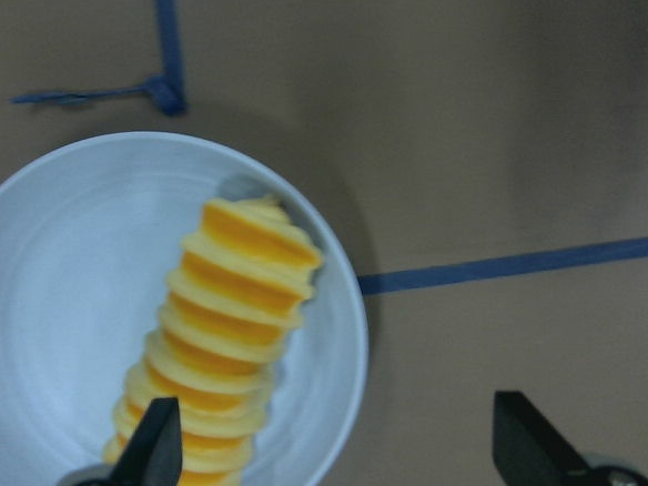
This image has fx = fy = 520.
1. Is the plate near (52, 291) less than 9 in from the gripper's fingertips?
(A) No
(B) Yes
(B)
